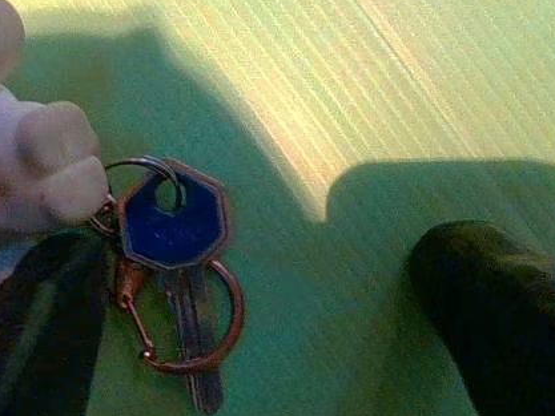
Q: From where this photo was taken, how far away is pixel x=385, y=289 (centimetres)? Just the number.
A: 10
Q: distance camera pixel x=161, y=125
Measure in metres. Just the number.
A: 0.11
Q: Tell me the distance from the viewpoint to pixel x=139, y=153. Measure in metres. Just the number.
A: 0.11
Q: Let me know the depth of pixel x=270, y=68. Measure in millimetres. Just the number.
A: 106
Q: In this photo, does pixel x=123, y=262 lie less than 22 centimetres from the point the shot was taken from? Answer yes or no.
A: yes
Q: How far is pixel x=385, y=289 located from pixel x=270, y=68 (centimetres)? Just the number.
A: 5
